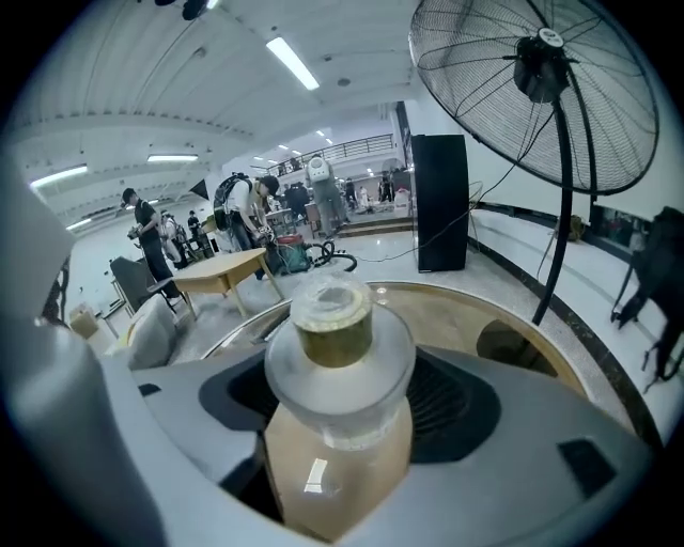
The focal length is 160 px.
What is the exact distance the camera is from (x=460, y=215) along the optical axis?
1064mm

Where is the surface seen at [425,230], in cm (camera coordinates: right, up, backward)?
(65.8, 32.2, -119.3)

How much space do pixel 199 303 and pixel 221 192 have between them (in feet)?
4.393

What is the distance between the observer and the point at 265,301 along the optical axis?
4.603 ft

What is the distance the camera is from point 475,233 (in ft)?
5.157

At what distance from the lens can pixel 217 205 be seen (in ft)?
5.150

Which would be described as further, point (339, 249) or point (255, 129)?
point (255, 129)

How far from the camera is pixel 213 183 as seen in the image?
4086 millimetres

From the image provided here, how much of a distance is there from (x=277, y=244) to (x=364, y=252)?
112.1cm

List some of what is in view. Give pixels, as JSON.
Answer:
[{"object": "small container", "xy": [336, 368]}, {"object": "floor fan", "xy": [539, 64]}]

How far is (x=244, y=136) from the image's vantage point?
295.3 cm

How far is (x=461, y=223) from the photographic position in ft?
3.576

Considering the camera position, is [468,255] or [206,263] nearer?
[206,263]

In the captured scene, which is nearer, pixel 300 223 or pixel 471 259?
pixel 471 259

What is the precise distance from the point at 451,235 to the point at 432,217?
227 millimetres

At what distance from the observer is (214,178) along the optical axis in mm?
4010

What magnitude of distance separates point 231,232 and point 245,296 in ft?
2.539

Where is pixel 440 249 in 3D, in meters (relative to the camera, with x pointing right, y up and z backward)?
(0.814, 0.175, -1.230)
